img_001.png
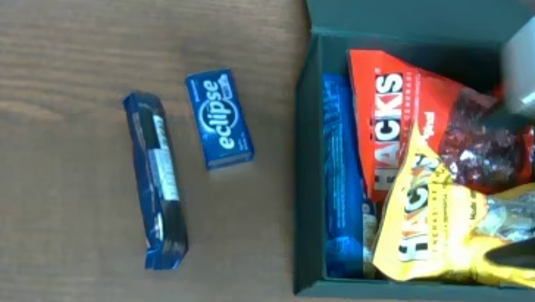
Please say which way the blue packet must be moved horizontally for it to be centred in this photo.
right
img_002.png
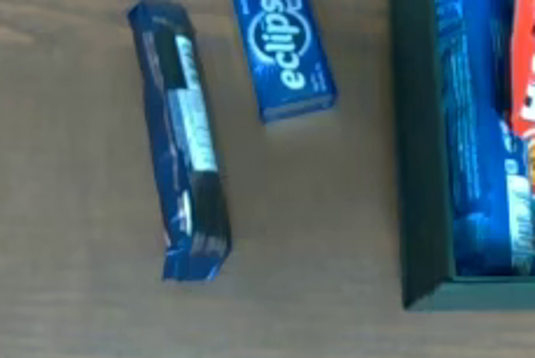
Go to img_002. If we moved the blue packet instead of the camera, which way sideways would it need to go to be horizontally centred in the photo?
right
